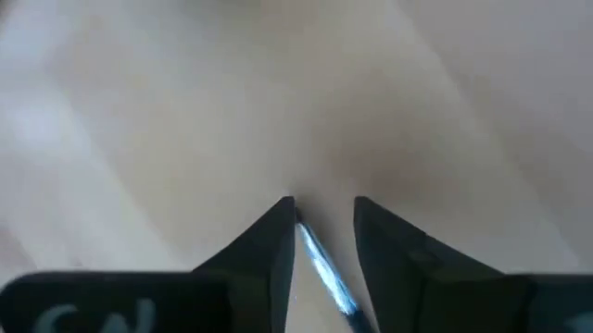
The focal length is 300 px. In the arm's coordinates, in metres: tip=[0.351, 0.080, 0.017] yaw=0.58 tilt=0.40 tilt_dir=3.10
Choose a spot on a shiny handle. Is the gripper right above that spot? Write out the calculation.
Shiny handle: at (323, 268)
Where the gripper would land: (334, 208)
Error right in the image ~ -0.004 m
Error up in the image ~ -0.027 m
Image right, in the arm's axes = (cos(yaw), sin(yaw)) = (cos(0.58), sin(0.58)) = (0.836, 0.548)
Image up, in the arm's axes = (-sin(yaw), cos(yaw)) = (-0.548, 0.836)
Move = error right * image right + error up * image up = -0.004 * (0.836, 0.548) + (-0.027) * (-0.548, 0.836) = (0.011, -0.025) m
Goal = tip + move = (0.351, 0.080) + (0.011, -0.025) = (0.362, 0.055) m
Length of the move = sqrt(0.011**2 + (-0.025)**2) = 0.027 m
Lined up (within 0.02 m)? 0.027 >= 0.02, so no
